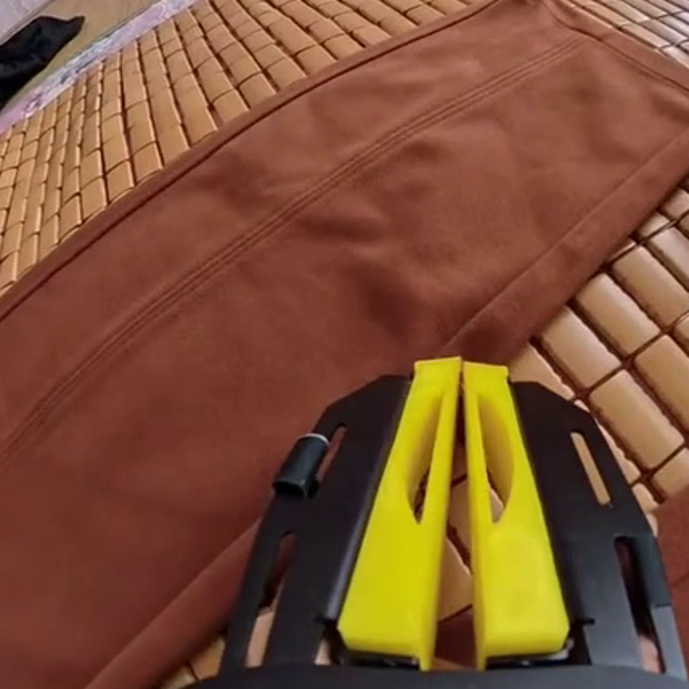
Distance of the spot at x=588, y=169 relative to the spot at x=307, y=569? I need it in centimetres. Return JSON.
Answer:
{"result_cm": 22}
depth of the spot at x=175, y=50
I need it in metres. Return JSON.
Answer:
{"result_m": 0.41}
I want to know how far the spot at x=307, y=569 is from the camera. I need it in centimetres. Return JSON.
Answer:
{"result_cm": 7}
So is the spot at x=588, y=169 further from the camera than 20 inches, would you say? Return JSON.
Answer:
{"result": false}
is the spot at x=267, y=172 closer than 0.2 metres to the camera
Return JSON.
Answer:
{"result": false}
